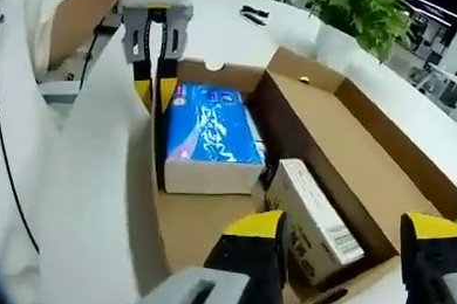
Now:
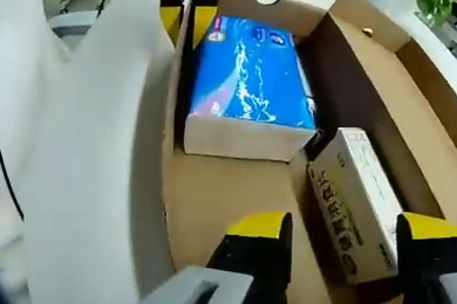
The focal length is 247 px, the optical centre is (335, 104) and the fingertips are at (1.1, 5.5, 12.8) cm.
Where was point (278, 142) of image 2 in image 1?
[236, 177]
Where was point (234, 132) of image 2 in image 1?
[202, 172]
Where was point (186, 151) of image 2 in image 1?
[167, 191]
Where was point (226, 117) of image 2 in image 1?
[194, 160]
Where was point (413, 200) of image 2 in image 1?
[346, 207]
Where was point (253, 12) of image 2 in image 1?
[206, 78]
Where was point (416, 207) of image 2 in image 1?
[349, 212]
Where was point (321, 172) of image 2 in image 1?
[275, 198]
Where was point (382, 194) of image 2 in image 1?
[319, 205]
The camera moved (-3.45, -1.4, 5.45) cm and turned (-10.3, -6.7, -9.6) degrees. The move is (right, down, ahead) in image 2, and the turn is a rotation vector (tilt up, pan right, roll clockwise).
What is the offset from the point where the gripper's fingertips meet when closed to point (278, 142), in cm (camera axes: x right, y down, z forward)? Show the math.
Match in image 1: (236, 177)
Lens distortion: too large to triangulate
Estimated depth: about 19.0 cm
Right of the camera = (x - centre x) * depth / focal length = (278 - 335) * 19.0 / 247 = -4.4 cm
Down from the camera = (y - centre y) * depth / focal length = (142 - 104) * 19.0 / 247 = 2.9 cm
Offset = (right, down, depth) - fingertips = (-4.4, 2.9, 19.0) - (1.1, 5.5, 12.8) = (-5.5, -2.6, 6.2) cm
Between the fingers? no
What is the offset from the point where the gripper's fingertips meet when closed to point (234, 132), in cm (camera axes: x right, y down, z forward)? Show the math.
Match in image 1: (202, 172)
Lens distortion: too large to triangulate
Estimated depth: about 16.5 cm
Right of the camera: about -7.2 cm
Down from the camera: about 2.0 cm
Offset = (right, down, depth) - fingertips = (-7.2, 2.0, 16.5) - (1.1, 5.5, 12.8) = (-8.3, -3.5, 3.7) cm
Between the fingers? no
